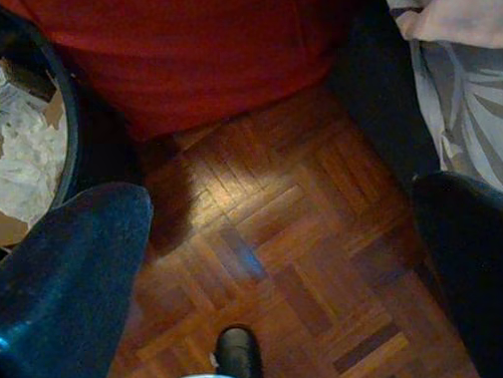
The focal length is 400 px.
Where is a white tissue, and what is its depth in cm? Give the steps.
Location: (17, 184)
Edge pixels: (1, 211), (46, 123)
Size in pixels = √((46 - 1)² + (211 - 123)²) = 99 px
Real size ≈ 12.0 cm
Depth = focal length × real size / size in pixels = 400 × 12.0 / 99 = 48.5 cm
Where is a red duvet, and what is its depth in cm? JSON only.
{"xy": [182, 56], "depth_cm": 44.9}
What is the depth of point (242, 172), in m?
0.64
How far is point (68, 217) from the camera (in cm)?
7.3
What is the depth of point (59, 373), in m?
0.06
